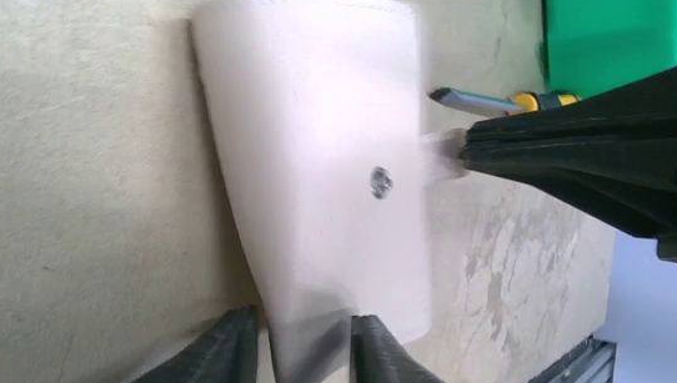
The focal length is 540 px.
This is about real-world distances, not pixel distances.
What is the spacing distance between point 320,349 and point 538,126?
0.109 meters

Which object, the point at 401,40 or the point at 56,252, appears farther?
the point at 401,40

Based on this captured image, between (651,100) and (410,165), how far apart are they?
7.6 centimetres

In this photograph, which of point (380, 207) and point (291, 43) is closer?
point (291, 43)

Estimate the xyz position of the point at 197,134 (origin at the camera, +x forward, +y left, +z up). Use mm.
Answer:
(150, 39, 16)

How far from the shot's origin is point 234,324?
125 millimetres

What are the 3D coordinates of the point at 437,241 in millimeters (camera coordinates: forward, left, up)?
(276, -51, -26)

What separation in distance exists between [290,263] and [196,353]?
40 mm

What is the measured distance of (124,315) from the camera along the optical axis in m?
0.134

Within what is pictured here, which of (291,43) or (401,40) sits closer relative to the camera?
(291,43)

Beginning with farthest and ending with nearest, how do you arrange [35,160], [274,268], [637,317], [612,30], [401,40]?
[637,317] → [612,30] → [401,40] → [274,268] → [35,160]

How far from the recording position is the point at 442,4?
0.263 metres

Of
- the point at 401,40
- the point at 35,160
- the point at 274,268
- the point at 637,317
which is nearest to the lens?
the point at 35,160

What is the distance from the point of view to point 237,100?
137mm

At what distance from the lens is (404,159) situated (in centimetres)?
16.7

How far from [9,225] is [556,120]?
0.545 ft

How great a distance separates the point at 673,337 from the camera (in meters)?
0.670

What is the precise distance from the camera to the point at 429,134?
0.830ft

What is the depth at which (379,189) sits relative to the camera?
16.2 cm

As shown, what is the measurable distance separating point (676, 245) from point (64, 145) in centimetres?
20.3

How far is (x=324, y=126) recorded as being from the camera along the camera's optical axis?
0.145 meters

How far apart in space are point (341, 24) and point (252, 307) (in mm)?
84

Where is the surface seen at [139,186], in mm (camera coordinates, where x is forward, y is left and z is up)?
(136, 51, 1)
